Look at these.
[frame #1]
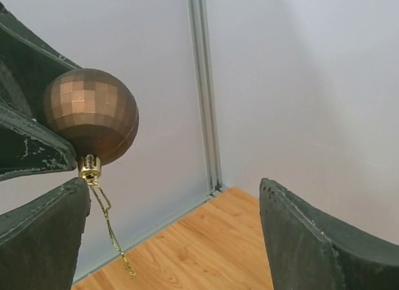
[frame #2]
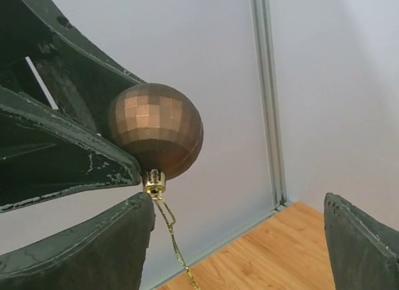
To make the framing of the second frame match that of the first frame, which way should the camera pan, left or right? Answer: right
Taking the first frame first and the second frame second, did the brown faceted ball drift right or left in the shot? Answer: right
